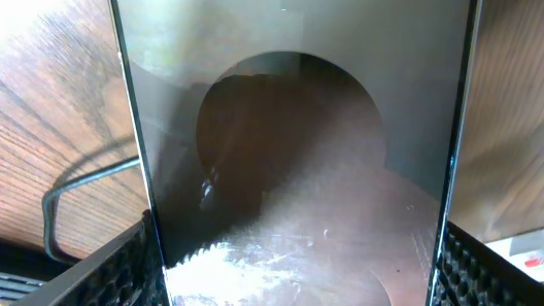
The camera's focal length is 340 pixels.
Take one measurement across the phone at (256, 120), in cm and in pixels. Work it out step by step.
Actual size ~ 7.7 cm
Edge pixels: (134, 120), (461, 120)
Apparent size = 461 - 134 = 327 px
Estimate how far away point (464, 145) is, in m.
0.236
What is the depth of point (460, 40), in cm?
7.1
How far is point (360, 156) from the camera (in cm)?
8.0
